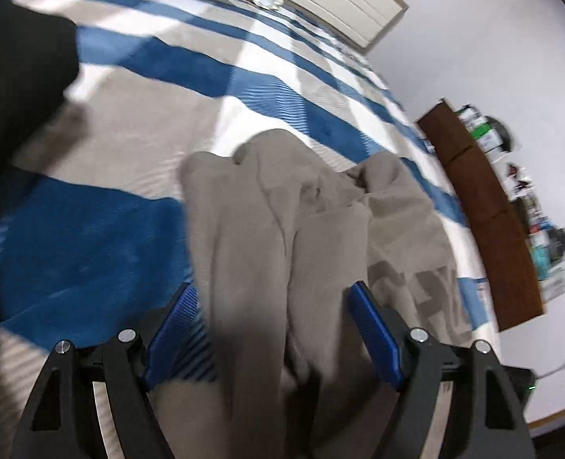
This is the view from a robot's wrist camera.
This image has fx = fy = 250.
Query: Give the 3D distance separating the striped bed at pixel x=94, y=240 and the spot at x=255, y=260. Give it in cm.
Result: about 10.9 cm
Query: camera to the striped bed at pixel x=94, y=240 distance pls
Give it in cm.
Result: about 12.7 cm
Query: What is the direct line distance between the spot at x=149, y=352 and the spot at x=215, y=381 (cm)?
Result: about 8.6 cm
